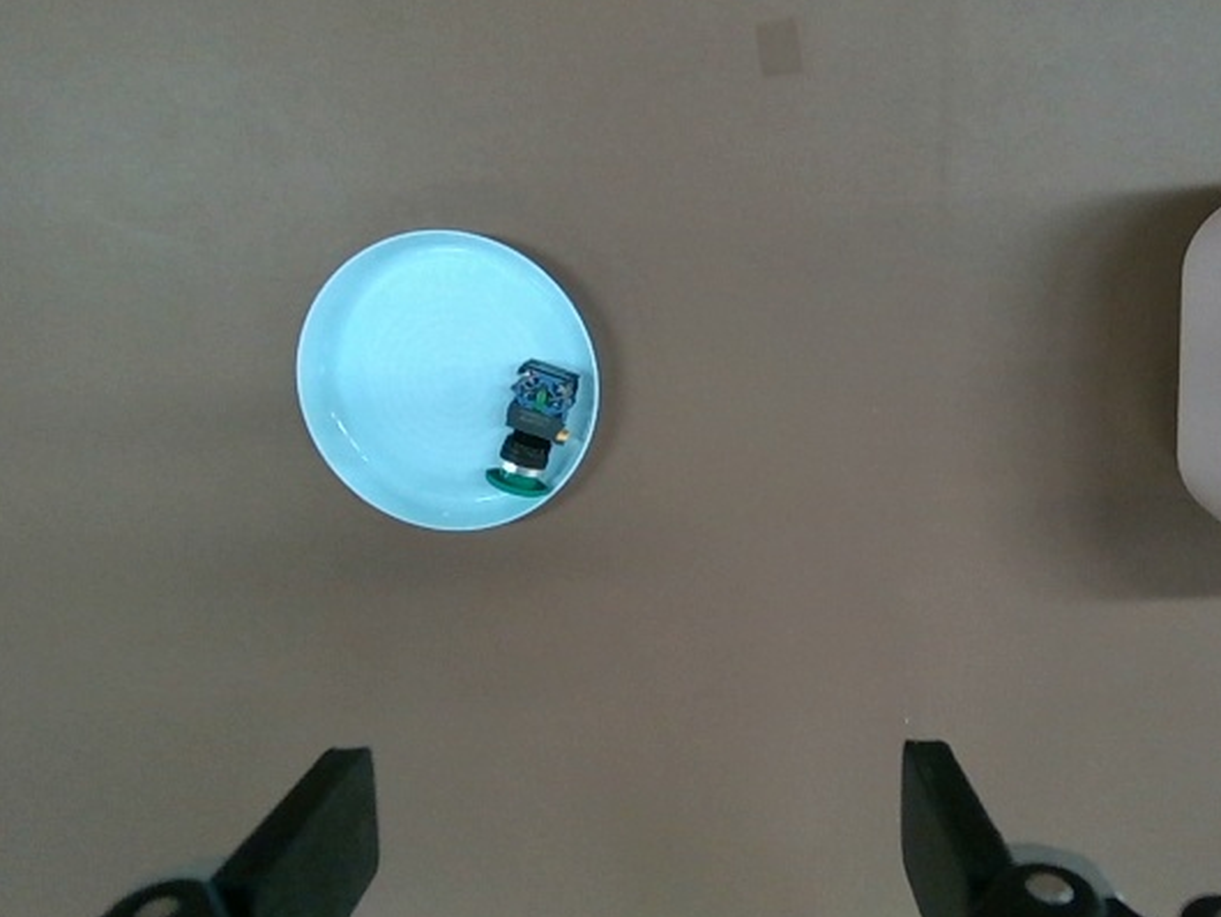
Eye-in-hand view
The real width of the light blue plate is roughly 0.18 meters.
